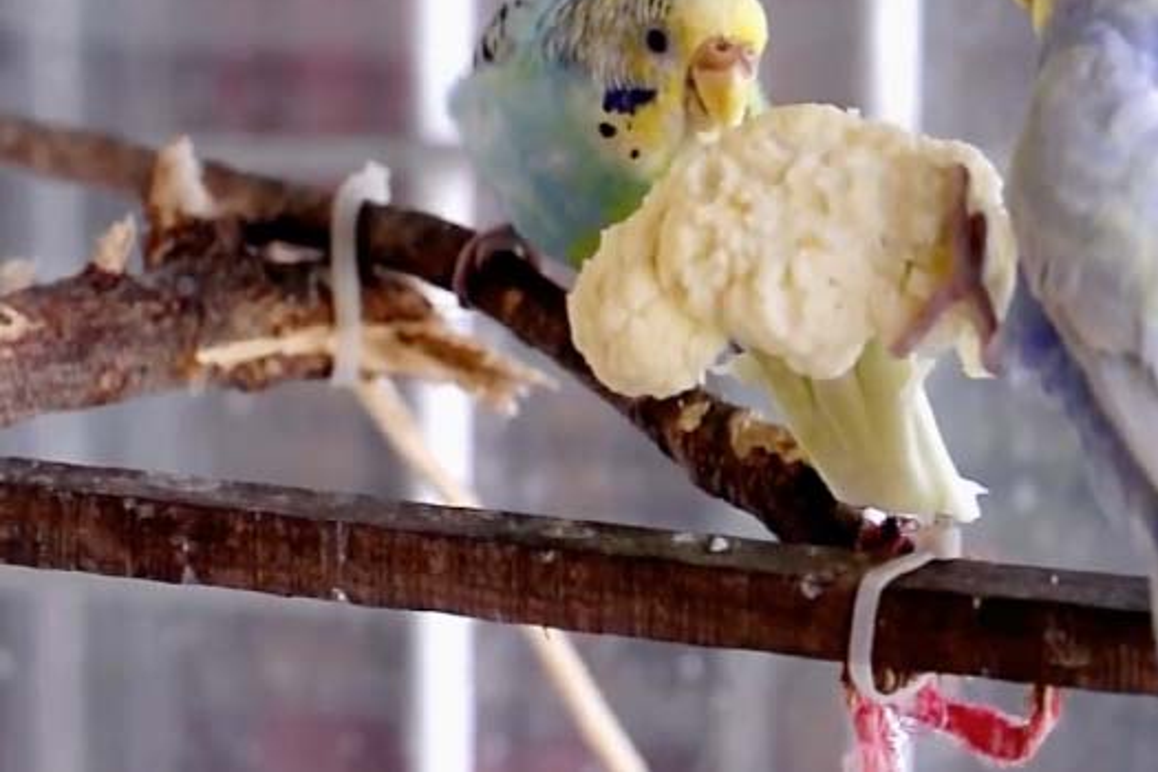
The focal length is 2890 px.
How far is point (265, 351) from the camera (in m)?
0.588
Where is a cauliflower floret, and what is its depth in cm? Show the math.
Pixel: (815, 290)
Edges: (603, 237), (991, 338)
Apparent size = sqrt((991 - 603)^2 + (338 - 237)^2) = 401 px
Actual size ≈ 5.8 cm
Distance = focal length * actual size / apparent size = 2890 * 5.8 / 401 = 41.8 cm
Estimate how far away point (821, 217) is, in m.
0.414
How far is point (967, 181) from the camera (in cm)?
41.6
